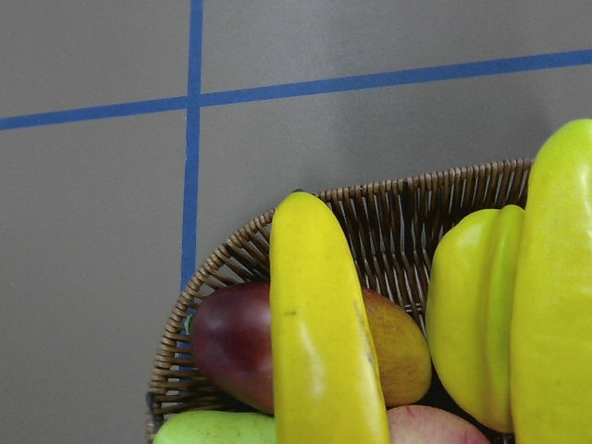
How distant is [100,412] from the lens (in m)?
0.275

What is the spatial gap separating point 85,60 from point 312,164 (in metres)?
0.201

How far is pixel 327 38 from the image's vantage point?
30.2 cm

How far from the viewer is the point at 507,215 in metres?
0.190

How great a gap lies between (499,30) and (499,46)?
1.2cm

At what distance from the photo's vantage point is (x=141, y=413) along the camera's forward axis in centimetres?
27.1

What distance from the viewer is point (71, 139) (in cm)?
32.0

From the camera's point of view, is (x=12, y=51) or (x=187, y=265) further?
(x=12, y=51)

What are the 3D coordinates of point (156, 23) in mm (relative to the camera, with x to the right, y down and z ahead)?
(-107, -152, 328)

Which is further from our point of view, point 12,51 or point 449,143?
point 12,51

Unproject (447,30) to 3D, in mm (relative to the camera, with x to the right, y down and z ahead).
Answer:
(102, -129, 289)

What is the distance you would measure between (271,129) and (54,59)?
0.629 ft

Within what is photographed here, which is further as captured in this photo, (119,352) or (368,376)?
(119,352)

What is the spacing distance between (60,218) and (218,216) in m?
0.119

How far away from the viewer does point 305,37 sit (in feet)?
1.001

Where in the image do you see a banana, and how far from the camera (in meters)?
[319, 351], 0.147 meters

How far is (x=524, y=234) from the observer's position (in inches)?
6.61

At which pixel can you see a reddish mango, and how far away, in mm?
[231,343], 208 mm

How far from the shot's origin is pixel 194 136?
0.304 metres

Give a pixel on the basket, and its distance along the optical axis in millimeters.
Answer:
(389,198), 232 millimeters
